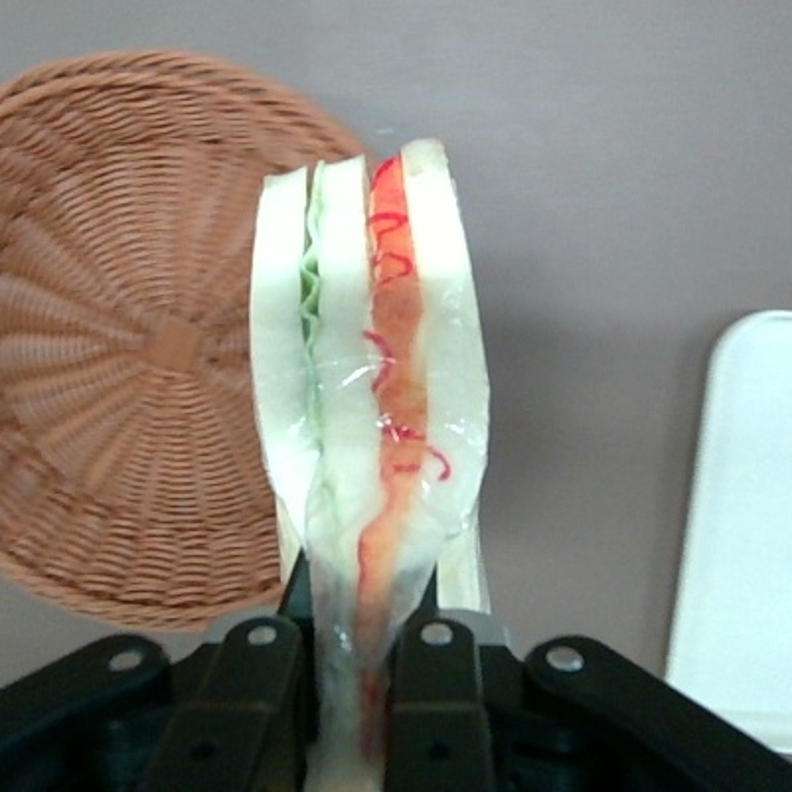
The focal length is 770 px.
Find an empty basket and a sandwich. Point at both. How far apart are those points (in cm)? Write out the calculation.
Empty basket: pixel (70, 336), depth ≈ 42.0 cm
Sandwich: pixel (368, 378), depth ≈ 14.6 cm
Offset across the image ≈ 18.6 cm
Depth offset = 42.0 - 14.6 = 27.4 cm
Total distance = √(offset across the image² + depth offset²) = √(18.6² + 27.4²) = 33.1 cm
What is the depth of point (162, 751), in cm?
8.5
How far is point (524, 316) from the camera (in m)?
0.42
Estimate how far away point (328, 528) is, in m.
0.13
